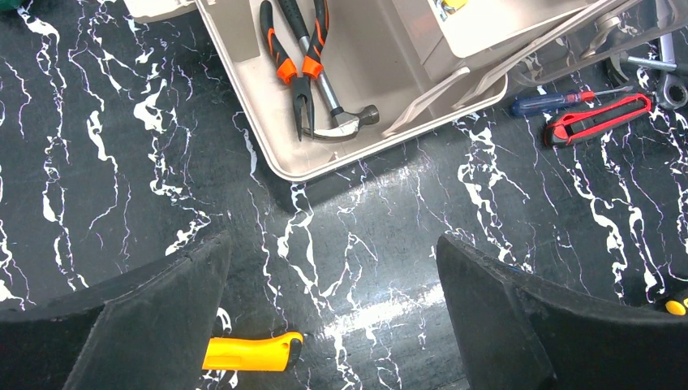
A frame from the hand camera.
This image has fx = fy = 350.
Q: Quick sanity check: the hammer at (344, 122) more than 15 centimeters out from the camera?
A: yes
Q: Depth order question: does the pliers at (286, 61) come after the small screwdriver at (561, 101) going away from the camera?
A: no
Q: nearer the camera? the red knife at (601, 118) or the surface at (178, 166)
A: Looks like the surface at (178, 166).
